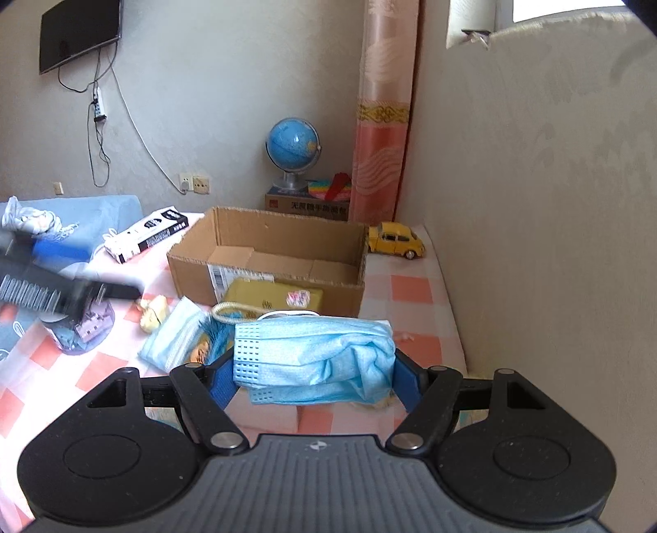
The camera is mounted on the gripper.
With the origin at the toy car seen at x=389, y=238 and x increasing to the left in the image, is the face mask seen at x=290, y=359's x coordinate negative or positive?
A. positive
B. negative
A.
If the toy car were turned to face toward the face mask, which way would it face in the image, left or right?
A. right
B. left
B.
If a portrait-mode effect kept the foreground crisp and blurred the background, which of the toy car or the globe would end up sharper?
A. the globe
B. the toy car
B.
